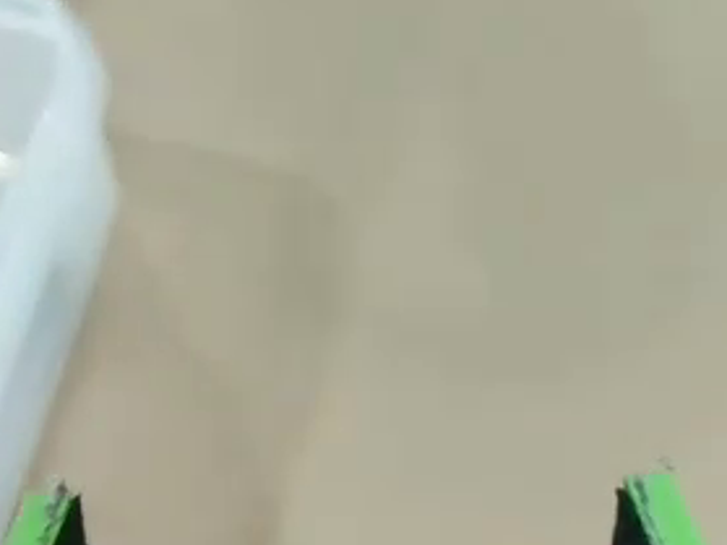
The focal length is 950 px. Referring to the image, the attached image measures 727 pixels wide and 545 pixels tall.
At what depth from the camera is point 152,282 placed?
412mm

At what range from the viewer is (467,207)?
416 millimetres

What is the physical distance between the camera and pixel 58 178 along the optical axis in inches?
12.59

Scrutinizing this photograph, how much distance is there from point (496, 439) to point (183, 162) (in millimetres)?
190

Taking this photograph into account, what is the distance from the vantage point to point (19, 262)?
1.003 ft

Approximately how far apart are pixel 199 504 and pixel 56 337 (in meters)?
0.09

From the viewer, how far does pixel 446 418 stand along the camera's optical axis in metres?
0.38

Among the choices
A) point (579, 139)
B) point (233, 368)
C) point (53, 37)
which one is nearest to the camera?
point (53, 37)

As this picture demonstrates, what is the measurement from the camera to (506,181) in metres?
0.42

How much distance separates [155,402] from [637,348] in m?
0.20

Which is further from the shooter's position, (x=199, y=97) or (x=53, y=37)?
(x=199, y=97)

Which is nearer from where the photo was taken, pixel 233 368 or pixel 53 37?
pixel 53 37

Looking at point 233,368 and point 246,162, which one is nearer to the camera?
point 233,368

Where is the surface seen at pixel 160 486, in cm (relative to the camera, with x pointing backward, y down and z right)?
(-37.8, 8.8, -8.3)

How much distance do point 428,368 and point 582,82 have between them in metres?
0.16

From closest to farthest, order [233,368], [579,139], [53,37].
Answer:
[53,37], [233,368], [579,139]

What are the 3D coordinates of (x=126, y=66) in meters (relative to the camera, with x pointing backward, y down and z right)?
(-0.456, -0.103, -0.119)

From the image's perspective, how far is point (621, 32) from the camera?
44.5 centimetres

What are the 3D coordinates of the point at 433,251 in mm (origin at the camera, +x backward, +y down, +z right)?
(-409, -9, 31)

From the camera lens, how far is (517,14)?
1.484 feet

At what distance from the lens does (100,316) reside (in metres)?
0.41

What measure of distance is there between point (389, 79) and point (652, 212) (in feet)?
0.45

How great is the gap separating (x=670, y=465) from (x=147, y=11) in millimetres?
335
